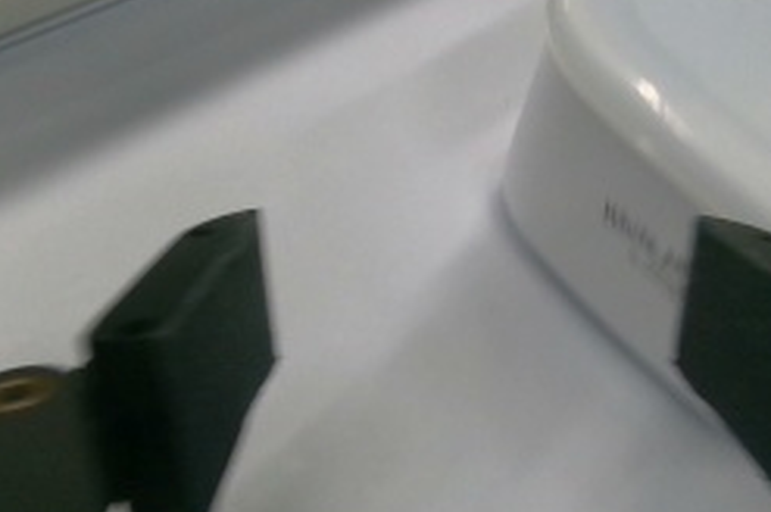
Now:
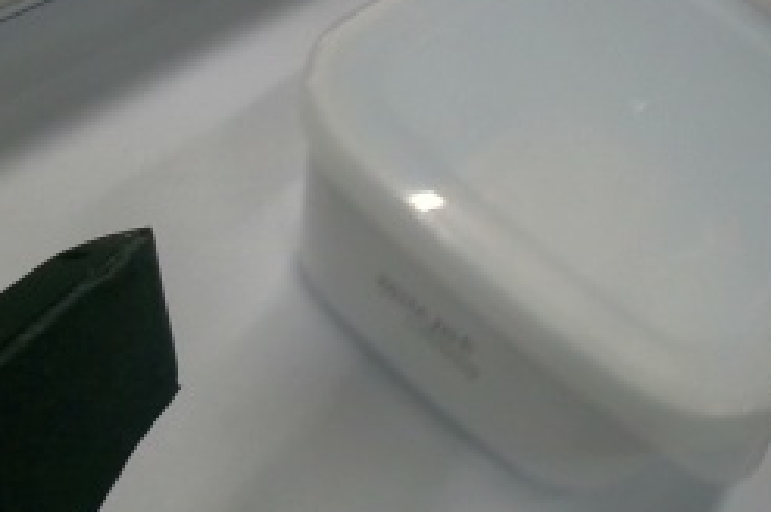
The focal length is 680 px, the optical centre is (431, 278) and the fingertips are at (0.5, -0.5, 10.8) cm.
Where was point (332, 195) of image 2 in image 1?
[572, 109]
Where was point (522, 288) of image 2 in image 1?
out of view
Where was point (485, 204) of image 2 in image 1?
[742, 123]
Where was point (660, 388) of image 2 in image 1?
out of view
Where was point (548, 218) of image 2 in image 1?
out of view
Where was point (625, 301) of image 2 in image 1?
out of view
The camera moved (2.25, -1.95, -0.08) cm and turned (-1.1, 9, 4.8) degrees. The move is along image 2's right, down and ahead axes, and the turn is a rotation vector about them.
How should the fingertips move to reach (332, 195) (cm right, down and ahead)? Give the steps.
In image 1: (572, 109)
Lens distortion: small
Corrected for the turn = (572, 109) rotated by (1.1, -9, -4.8) degrees = (449, 92)
Disparity in x = 449 - 332 = 117 px
Pixels from centre = 449 - 431 = 18 px
Depth = (focal length * move right - pixels from centre * move ahead) / disparity = (680 * 2.25 - 18 * (-0.08)) / 117 = (1530 - (-1.44)) / 117 = 1531.44 / 117 = 13.1 cm
Right of the camera = (x - centre x) * depth / focal length = (332 - 431) * 13.1 / 680 = -1.9 cm
Down from the camera = (y - centre y) * depth / focal length = (195 - 278) * 13.1 / 680 = -1.6 cm
From the fingertips = (right, down, depth) - fingertips = (-1.9, -1.6, 13.1) - (0.5, -0.5, 10.8) = (-2.4, -1.1, 2.3) cm
Between the fingers? no
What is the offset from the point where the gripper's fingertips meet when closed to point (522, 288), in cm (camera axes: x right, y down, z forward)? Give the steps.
In image 1: out of view, so can't triangulate
Depth by eye ~ 11.7 cm
Right of the camera = (x - centre x) * depth / focal length = (522 - 431) * 11.7 / 680 = 1.6 cm
Down from the camera = (y - centre y) * depth / focal length = (288 - 278) * 11.7 / 680 = 0.2 cm
From the fingertips = (right, down, depth) - fingertips = (1.6, 0.2, 11.7) - (0.5, -0.5, 10.8) = (1.1, 0.7, 0.9) cm
Between the fingers? maybe
